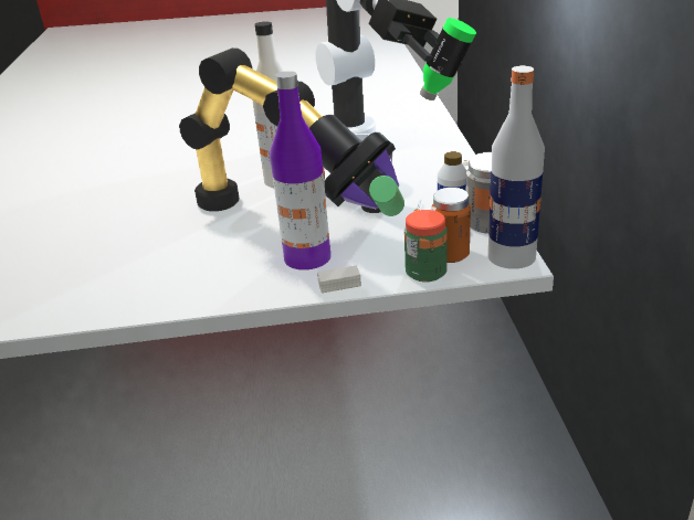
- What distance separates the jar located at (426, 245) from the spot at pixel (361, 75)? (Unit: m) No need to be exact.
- 0.6 metres or so.
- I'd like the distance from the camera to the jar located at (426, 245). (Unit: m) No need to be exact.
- About 1.0 metres from the camera.
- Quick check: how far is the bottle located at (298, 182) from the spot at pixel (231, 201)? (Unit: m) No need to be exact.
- roughly 0.3 metres
